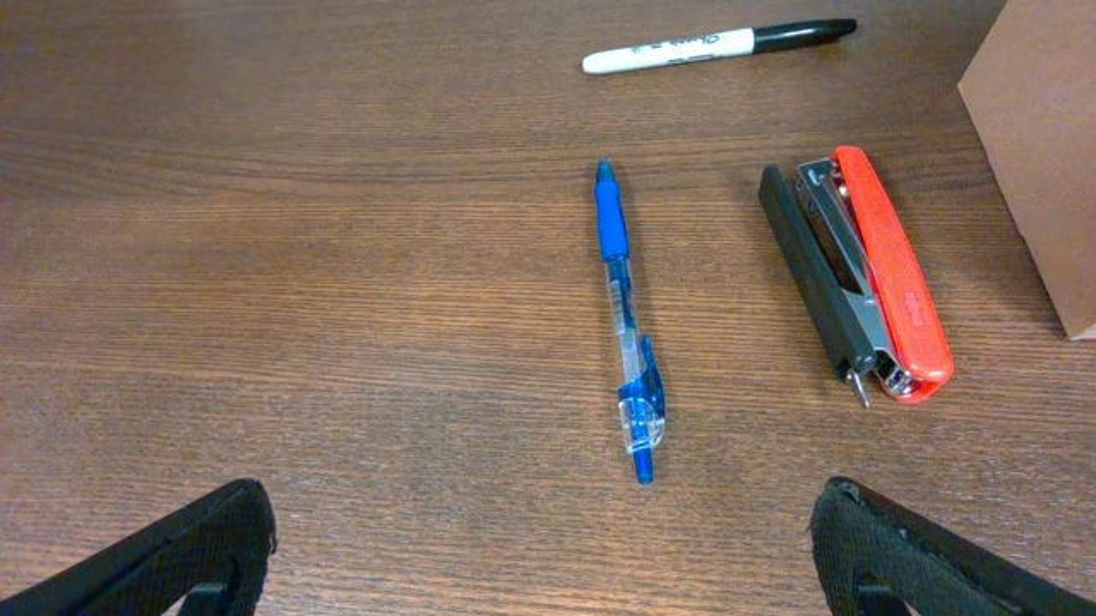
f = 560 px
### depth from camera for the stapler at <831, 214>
209mm

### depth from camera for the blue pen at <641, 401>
193mm

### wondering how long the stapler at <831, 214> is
101mm

